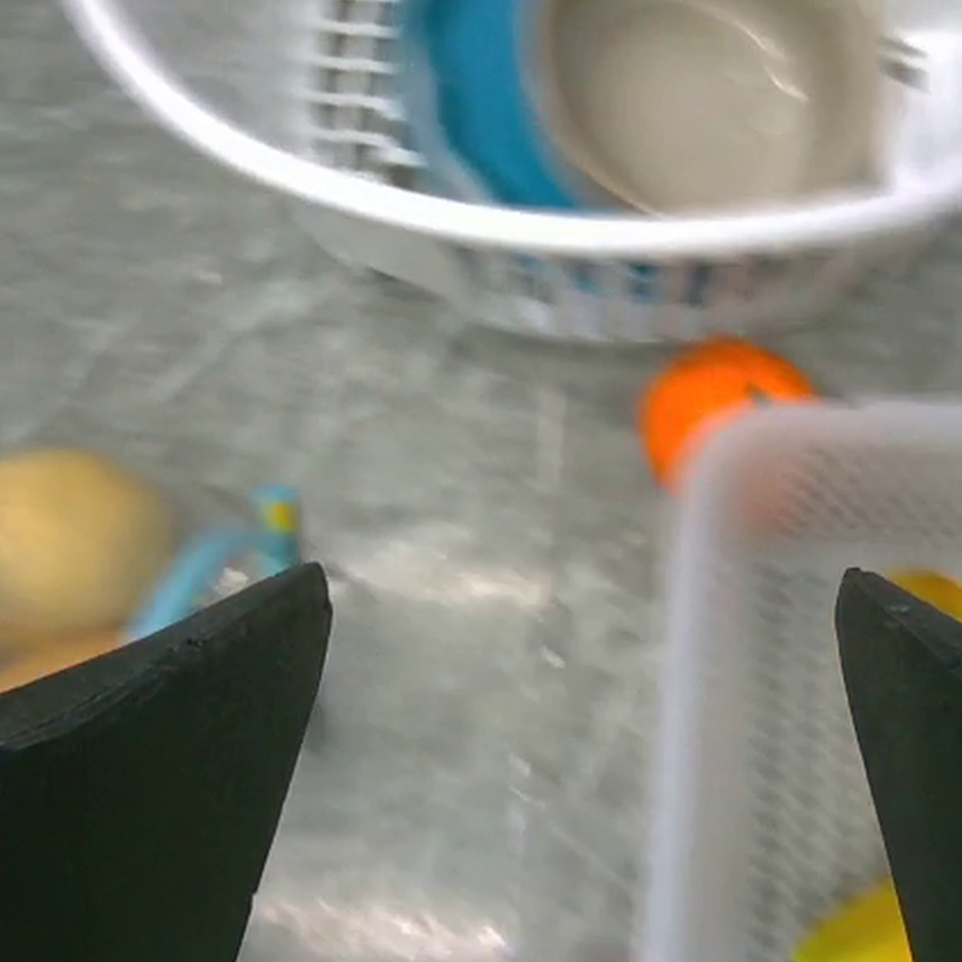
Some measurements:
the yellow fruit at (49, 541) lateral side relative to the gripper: left
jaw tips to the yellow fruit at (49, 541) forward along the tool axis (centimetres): 11.5
